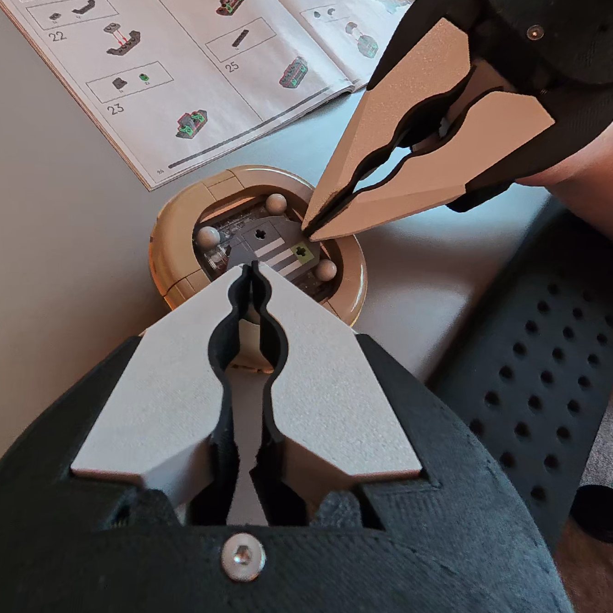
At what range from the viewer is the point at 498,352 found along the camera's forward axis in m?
0.245

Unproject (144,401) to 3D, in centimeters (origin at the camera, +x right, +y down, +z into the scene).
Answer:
(-3.5, 2.0, 7.4)

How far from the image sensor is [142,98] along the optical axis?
22.3 cm

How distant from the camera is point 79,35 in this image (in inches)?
8.60

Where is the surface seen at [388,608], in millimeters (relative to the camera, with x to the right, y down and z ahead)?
(9, 37, 48)

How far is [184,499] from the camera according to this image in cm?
7.1

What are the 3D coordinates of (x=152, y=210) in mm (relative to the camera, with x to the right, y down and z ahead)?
(-92, -57, 203)

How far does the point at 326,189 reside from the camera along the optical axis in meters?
0.161

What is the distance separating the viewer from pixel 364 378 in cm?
8.6

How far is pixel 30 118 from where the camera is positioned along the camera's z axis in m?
0.189

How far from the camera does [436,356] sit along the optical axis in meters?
0.251

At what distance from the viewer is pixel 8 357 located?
15.1 cm

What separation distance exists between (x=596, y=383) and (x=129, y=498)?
0.979ft
